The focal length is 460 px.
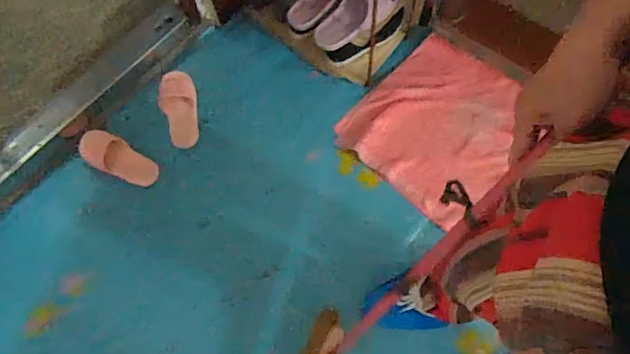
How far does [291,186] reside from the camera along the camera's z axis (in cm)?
117.1

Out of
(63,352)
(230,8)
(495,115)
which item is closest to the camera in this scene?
(63,352)

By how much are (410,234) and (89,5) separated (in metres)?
1.126

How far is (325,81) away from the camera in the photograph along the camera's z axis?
127.2 cm

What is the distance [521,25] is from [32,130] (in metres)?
1.326

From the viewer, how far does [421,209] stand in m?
1.108

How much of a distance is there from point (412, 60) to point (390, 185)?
1.247ft

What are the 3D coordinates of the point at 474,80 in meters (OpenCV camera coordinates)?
(0.433, -0.262, 1.238)

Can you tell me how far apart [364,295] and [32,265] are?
83.4cm

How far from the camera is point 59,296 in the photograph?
44.83 inches

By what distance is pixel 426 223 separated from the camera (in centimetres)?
109.6

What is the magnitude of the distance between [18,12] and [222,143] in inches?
26.92

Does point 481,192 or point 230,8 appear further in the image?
point 230,8

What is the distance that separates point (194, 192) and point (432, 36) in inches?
30.96

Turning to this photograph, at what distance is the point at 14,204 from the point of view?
1177 mm

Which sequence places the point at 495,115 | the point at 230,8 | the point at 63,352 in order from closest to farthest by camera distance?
the point at 63,352 < the point at 495,115 < the point at 230,8

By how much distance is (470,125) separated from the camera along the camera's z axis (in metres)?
1.184

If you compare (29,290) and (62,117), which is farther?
(62,117)

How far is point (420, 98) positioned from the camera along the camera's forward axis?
1.211 meters

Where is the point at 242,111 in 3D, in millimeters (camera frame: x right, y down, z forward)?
(-205, -183, 1284)

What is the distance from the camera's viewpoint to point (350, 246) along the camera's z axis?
1125 millimetres

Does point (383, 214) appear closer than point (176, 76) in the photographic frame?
Yes

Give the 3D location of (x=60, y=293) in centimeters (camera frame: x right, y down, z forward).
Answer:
(-63.9, 29.3, 114.4)
